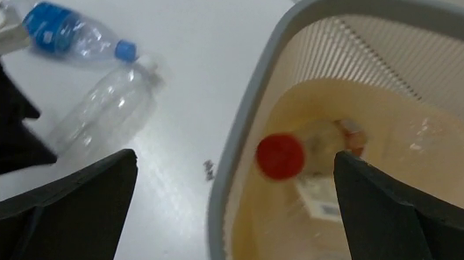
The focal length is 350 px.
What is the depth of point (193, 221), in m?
0.462
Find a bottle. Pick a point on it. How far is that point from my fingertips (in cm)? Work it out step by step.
Where the fingertips would meet: at (233, 159), depth ≈ 14.9 cm
Bottle: at (62, 33), depth ≈ 53.8 cm
Forward = object depth - fingertip depth = 53.8 - 14.9 = 38.9 cm
Right of the fingertips ≈ -28.5 cm
Down from the fingertips ≈ -14.7 cm
Straight-line distance = √(forward² + right² + down²) = √(38.9² + (-28.5)² + (-14.7)²) = 50.4 cm
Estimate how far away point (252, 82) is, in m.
0.212
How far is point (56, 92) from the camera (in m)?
0.534
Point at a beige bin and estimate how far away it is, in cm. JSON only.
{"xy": [421, 71], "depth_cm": 29.5}
